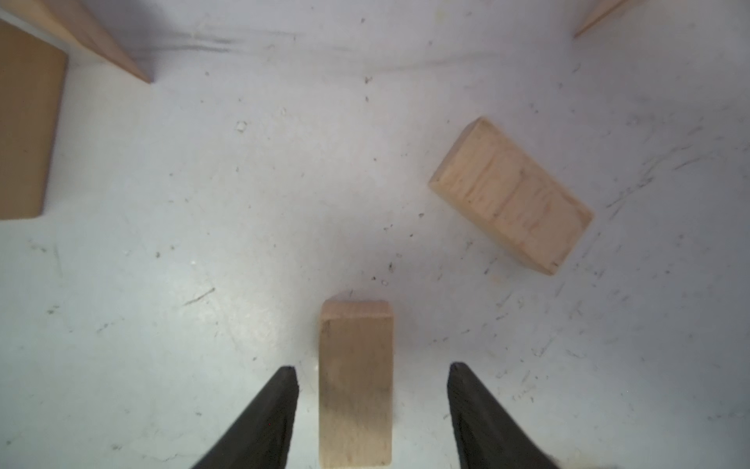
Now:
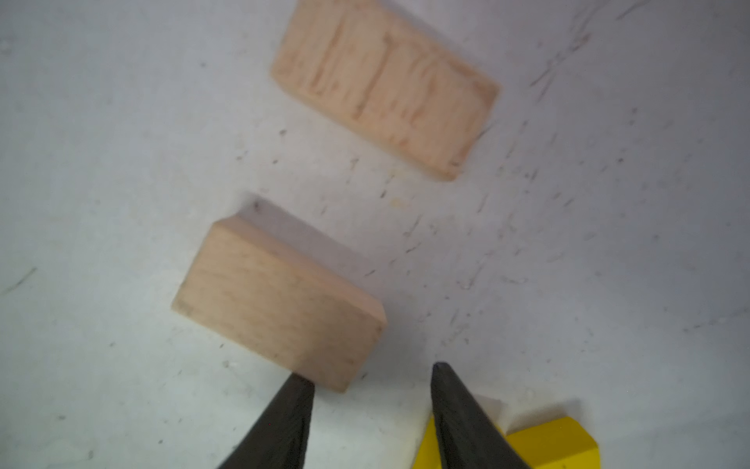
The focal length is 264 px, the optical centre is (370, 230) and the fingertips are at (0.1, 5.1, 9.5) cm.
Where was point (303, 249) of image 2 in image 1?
[418, 304]
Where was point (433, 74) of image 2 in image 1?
[549, 199]
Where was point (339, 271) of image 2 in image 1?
[441, 326]
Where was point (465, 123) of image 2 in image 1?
[566, 236]
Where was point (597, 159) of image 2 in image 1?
[650, 268]
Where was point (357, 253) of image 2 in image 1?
[458, 314]
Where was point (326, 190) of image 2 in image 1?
[444, 261]
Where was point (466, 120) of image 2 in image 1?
[567, 234]
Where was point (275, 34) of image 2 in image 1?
[431, 147]
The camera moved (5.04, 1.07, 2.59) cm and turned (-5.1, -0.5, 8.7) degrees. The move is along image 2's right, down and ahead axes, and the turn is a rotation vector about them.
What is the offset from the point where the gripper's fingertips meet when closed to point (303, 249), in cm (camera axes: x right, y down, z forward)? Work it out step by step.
Same point in image 1: (418, 304)
Lens distortion: small
Without the rotation = (418, 304) rotated by (5.1, 0.5, -8.7) degrees = (428, 271)
Disparity in x = 428 - 303 = 125 px
Pixels from centre = 428 - 370 = 58 px
Depth = (focal length * move right - pixels from centre * move ahead) / disparity = (264 * 5.04 - 58 * 2.59) / 125 = (1330.56 - 150.22) / 125 = 1180.34 / 125 = 9.4 cm
Right of the camera = (x - centre x) * depth / focal length = (303 - 370) * 9.4 / 264 = -2.4 cm
Down from the camera = (y - centre y) * depth / focal length = (249 - 230) * 9.4 / 264 = 0.7 cm
From the fingertips = (right, down, depth) - fingertips = (-2.4, 0.7, 9.4) - (0.1, 5.1, 9.5) = (-2.5, -4.4, -0.1) cm
Is that point where the fingertips would close? no
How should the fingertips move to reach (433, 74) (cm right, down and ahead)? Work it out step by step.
Same point in image 1: (549, 199)
Lens distortion: small
Without the rotation = (549, 199) rotated by (5.1, 0.5, -8.7) degrees = (547, 147)
Disparity in x = 547 - 433 = 114 px
Pixels from centre = 547 - 370 = 177 px
Depth = (focal length * move right - pixels from centre * move ahead) / disparity = (264 * 5.04 - 177 * 2.59) / 114 = (1330.56 - 458.43) / 114 = 872.13 / 114 = 7.7 cm
Right of the camera ~ 1.8 cm
Down from the camera ~ -4.2 cm
From the fingertips = (right, down, depth) - fingertips = (1.8, -4.2, 7.7) - (0.1, 5.1, 9.5) = (1.7, -9.3, -1.8) cm
Is that point where the fingertips would close? no
